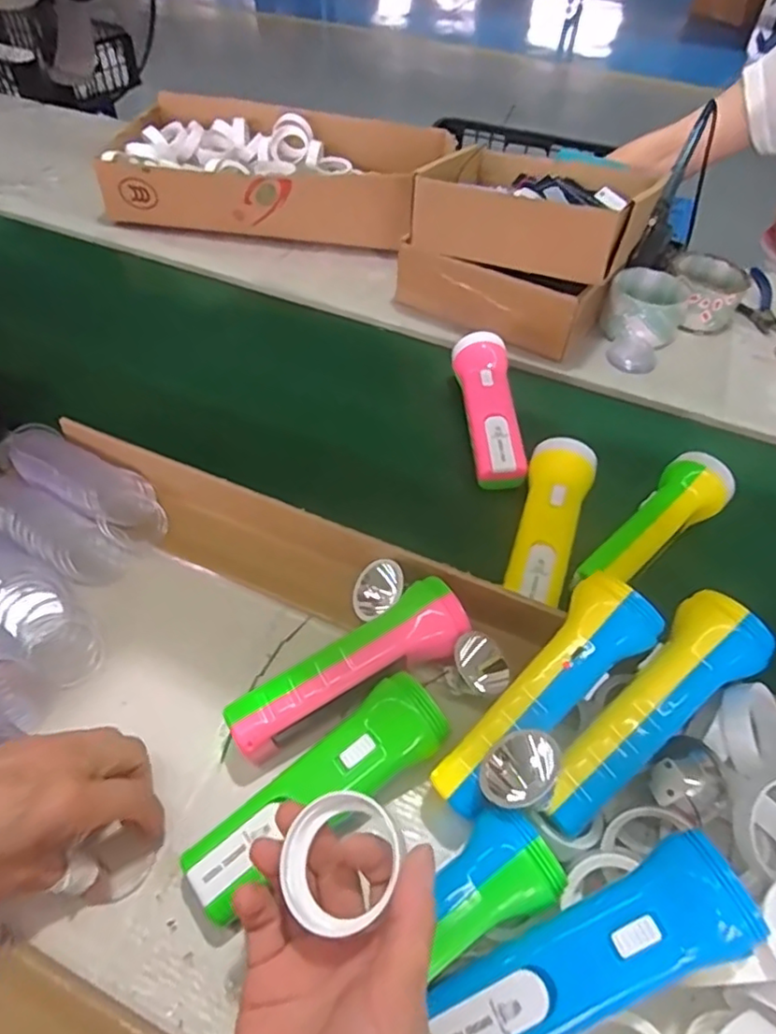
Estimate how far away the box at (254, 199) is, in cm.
80.7
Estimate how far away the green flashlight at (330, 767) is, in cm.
35.4
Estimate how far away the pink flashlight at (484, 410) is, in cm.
56.9
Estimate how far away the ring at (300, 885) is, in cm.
26.8
